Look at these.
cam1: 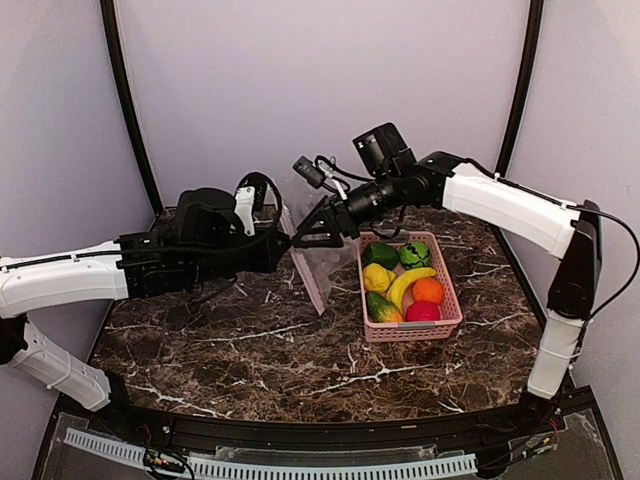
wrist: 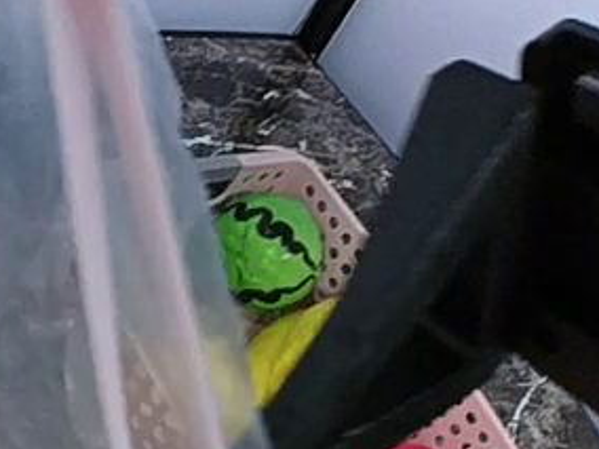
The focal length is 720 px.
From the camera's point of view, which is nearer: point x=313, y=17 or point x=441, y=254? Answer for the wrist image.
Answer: That's point x=441, y=254.
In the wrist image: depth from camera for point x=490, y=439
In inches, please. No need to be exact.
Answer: 17 in, roughly.
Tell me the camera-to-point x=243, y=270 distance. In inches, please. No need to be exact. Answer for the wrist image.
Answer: Estimated at 18 in.
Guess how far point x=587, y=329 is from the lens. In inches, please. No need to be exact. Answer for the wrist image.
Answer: Point x=587, y=329 sits about 5 in away.
